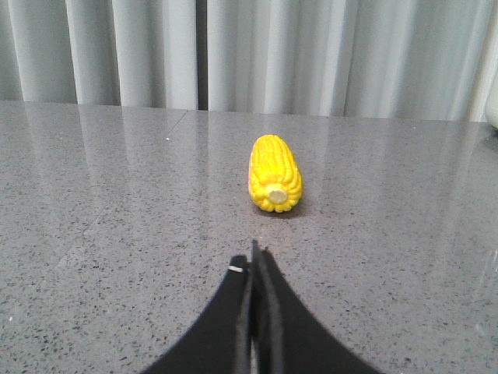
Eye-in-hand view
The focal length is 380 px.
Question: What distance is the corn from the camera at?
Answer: 34.6 centimeters

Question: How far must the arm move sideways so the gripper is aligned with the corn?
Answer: 2.2 centimeters right

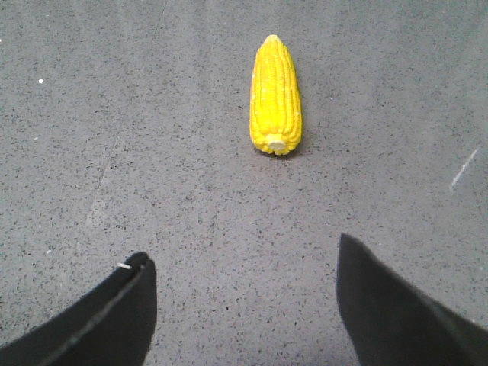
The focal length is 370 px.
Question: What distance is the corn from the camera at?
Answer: 34.6 centimeters

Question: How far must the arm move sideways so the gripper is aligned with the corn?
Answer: 2.7 centimeters right

